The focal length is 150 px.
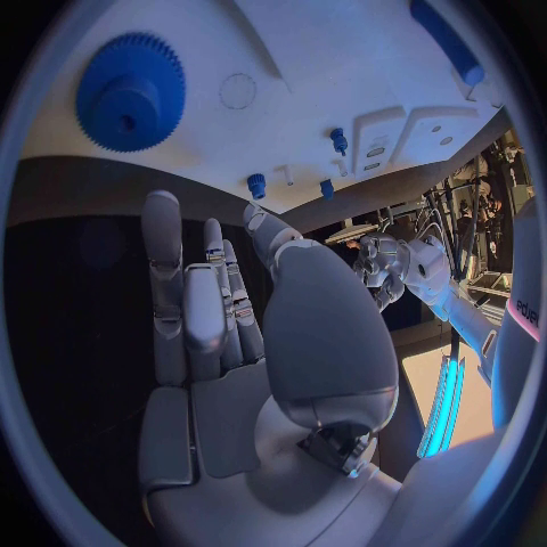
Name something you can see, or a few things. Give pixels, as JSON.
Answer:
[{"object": "blue toothed gear", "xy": [130, 91]}]

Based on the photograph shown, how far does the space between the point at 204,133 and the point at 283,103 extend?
6.1cm

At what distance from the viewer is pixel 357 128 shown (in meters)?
0.109

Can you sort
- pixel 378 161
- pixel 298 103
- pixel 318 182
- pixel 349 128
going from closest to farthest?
pixel 298 103 → pixel 349 128 → pixel 378 161 → pixel 318 182

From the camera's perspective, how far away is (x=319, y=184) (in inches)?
9.10

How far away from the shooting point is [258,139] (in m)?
0.115

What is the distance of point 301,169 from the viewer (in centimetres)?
17.8

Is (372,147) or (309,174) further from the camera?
(309,174)

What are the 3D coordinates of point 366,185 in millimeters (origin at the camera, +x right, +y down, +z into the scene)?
(200, -146, 261)

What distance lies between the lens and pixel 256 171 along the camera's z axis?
16.2cm

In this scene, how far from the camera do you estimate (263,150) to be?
0.132 metres

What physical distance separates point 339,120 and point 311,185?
12.7cm

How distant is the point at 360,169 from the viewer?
181 mm

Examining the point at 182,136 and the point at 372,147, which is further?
the point at 372,147

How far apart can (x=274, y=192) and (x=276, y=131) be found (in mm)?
116

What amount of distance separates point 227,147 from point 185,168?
0.143 ft

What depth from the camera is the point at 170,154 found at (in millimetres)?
96

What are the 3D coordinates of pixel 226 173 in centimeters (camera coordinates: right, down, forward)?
(-4.7, -8.6, 15.0)
